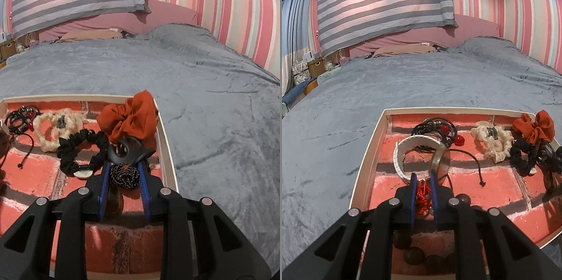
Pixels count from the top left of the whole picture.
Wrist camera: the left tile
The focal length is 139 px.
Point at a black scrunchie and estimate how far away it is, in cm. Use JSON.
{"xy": [77, 150], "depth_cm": 17.8}
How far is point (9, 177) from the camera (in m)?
0.132
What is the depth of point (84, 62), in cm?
47.1
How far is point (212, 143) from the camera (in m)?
0.192
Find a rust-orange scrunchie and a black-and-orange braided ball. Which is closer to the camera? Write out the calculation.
Rust-orange scrunchie: at (131, 121), depth ≈ 16.5 cm
Black-and-orange braided ball: at (125, 176), depth ≈ 11.5 cm
Compare the depths: 11.5 < 16.5
Closer: black-and-orange braided ball
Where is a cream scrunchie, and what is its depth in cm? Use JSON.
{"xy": [53, 132], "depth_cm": 17.9}
